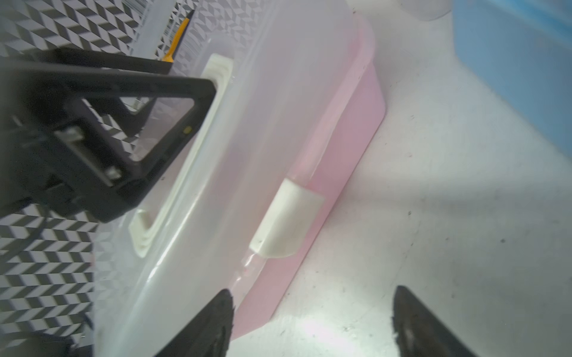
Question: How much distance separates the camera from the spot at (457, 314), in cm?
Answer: 12.6cm.

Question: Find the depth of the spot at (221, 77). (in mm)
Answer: 129mm.

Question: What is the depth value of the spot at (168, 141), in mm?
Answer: 119mm.

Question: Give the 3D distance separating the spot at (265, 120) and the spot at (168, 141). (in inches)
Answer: 2.5in.

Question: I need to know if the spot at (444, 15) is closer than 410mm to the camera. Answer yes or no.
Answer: Yes.

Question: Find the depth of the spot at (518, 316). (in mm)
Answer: 112mm.

